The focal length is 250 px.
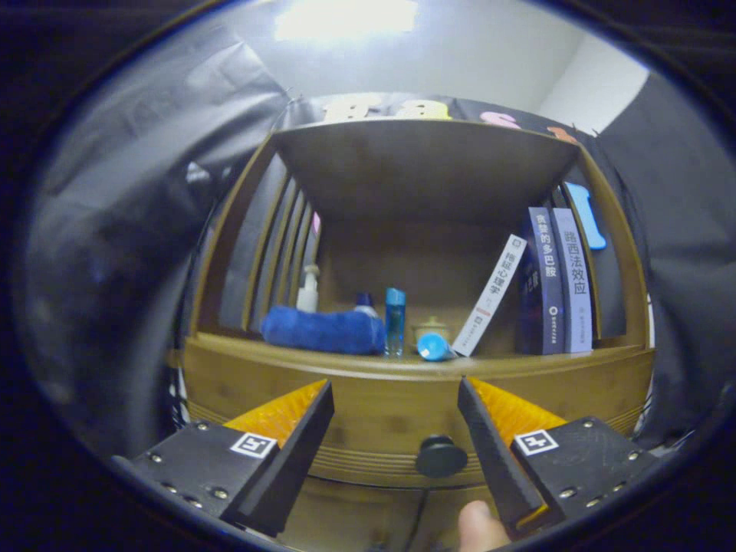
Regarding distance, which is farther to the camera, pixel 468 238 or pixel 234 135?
pixel 234 135

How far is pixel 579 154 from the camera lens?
0.271m

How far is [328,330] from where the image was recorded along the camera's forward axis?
1.039 ft

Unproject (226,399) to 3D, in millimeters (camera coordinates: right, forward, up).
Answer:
(-141, 185, -130)

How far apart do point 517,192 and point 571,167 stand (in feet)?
0.481

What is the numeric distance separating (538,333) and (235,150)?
104.7cm

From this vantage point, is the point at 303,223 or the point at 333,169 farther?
the point at 303,223

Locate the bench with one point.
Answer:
(333, 360)

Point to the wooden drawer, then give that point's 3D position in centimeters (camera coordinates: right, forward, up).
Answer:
[378,428], at (0.4, 16.3, -13.7)

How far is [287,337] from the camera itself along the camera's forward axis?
11.70 inches

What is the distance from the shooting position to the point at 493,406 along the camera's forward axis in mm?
103

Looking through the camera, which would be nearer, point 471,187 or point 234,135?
point 471,187

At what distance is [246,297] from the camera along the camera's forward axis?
349 mm

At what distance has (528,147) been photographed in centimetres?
30.9

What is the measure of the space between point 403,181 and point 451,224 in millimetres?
216

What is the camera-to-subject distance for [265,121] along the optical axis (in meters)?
0.847

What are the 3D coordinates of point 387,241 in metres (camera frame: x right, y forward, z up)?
(0.048, 0.622, 0.098)

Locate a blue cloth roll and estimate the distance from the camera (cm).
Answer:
(323, 330), 31.4 cm

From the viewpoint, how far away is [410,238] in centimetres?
61.7

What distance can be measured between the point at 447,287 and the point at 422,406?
0.428m
